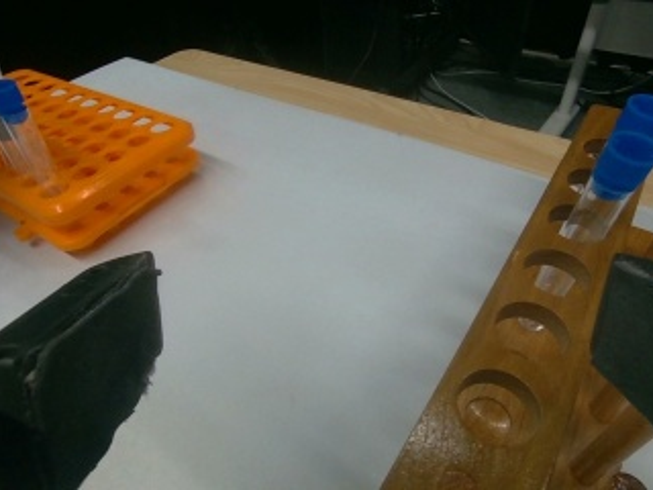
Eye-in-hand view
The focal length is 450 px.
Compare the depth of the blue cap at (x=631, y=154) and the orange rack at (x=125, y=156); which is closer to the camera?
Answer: The nearer one is the blue cap.
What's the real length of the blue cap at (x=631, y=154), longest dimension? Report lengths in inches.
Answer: Estimated 0.9 in.
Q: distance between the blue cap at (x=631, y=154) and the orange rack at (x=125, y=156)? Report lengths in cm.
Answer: Best guess: 29.1 cm.
